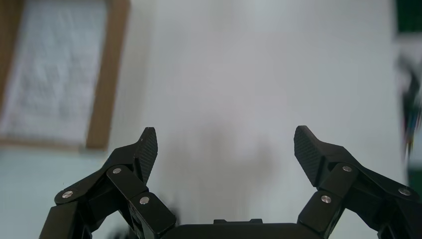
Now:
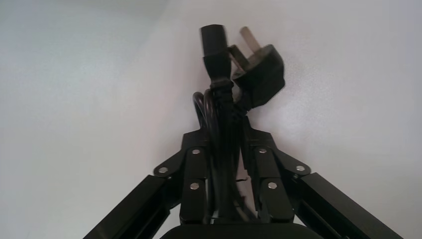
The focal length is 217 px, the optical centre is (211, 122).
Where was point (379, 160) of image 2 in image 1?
out of view
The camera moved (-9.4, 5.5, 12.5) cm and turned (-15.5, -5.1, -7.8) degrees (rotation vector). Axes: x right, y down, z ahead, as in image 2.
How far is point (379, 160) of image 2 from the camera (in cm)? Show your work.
Same point in image 1: out of view, so can't triangulate
Depth ≈ 15.4 cm
